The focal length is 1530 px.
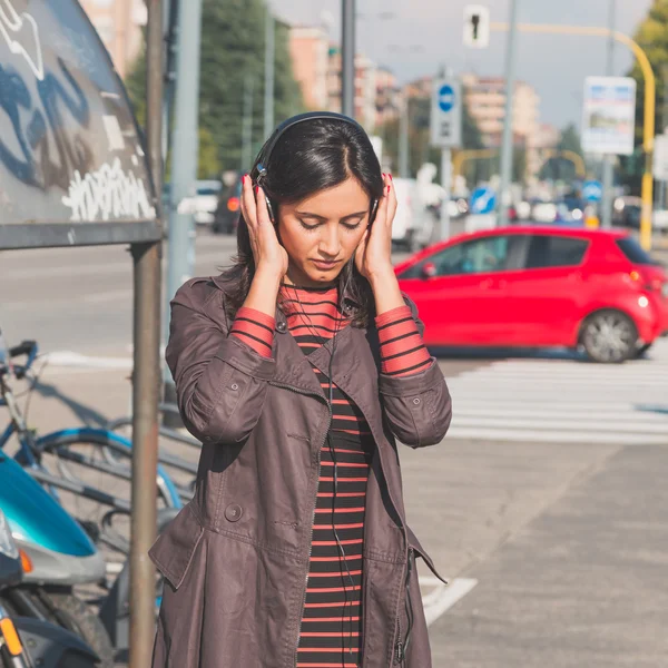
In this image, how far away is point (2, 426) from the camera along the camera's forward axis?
1007cm

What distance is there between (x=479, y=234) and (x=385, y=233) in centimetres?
1366

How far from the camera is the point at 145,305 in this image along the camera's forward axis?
151 inches

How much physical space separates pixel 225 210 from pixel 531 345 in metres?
39.8

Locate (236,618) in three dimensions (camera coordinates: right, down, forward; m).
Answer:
(-0.17, 0.50, 2.69)

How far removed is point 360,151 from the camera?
2742 mm

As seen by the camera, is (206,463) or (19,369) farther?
(19,369)

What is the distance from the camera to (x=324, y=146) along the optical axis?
272 centimetres

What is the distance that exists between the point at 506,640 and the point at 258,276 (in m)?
3.33

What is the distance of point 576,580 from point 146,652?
3.32 metres

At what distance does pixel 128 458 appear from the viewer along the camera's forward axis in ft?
18.5

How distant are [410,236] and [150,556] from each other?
42214mm

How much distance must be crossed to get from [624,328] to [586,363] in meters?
0.68

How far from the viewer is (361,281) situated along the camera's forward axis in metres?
2.90

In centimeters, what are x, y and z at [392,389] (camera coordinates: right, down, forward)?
(11, 10, 276)

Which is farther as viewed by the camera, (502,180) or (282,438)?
(502,180)

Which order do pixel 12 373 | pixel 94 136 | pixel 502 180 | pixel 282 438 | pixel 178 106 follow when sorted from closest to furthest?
1. pixel 282 438
2. pixel 94 136
3. pixel 12 373
4. pixel 178 106
5. pixel 502 180

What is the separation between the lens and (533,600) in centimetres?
636

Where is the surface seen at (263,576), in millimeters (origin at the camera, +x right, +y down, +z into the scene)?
(-125, 427, 2703)

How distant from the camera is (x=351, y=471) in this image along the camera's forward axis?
2.78 meters

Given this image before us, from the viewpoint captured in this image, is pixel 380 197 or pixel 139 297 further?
pixel 139 297

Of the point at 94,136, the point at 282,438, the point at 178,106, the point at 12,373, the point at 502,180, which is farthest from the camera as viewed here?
the point at 502,180

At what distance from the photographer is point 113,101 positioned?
3527 mm
